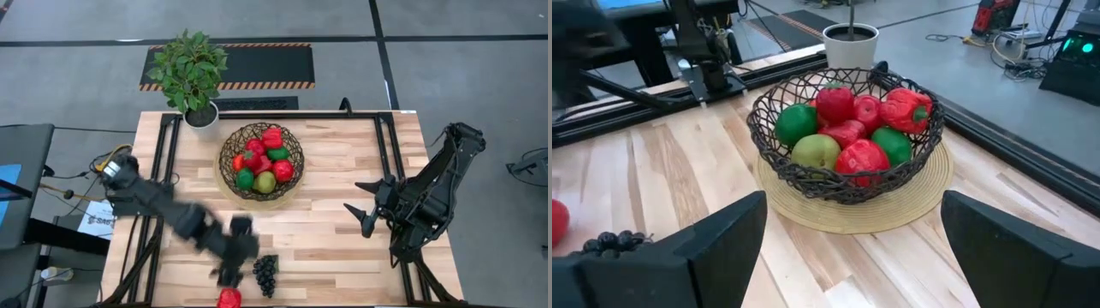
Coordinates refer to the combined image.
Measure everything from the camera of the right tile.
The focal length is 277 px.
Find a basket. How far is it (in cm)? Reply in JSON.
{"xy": [843, 128], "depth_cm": 46.5}
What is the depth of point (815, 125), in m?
0.482
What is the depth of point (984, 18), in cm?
313.7
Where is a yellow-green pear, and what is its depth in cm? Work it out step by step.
Position in the image: (816, 152)
Endpoints: (794, 148), (839, 153)
Apparent size = √((839 - 794)² + (153 - 148)²) = 45 px
True size ≈ 7.1 cm
Depth = focal length × true size / apparent size = 277 × 7.1 / 45 = 43.7 cm
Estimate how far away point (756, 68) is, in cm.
80.4
